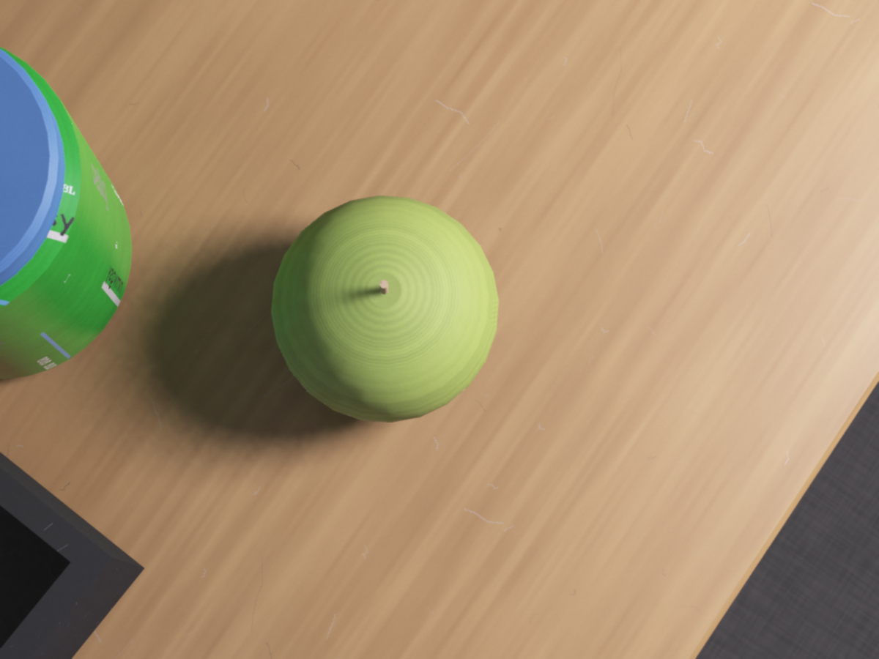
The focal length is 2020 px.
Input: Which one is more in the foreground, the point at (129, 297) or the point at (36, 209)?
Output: The point at (36, 209)
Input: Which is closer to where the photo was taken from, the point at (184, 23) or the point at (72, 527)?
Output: The point at (72, 527)
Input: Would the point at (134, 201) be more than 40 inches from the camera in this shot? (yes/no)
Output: No
